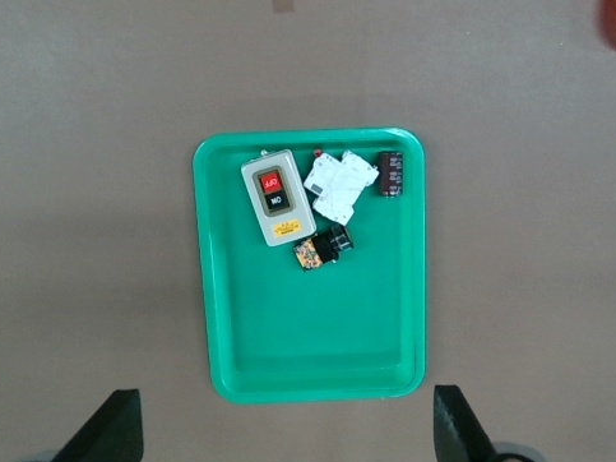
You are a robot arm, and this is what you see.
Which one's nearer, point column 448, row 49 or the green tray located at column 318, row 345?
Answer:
Point column 448, row 49 is in front.
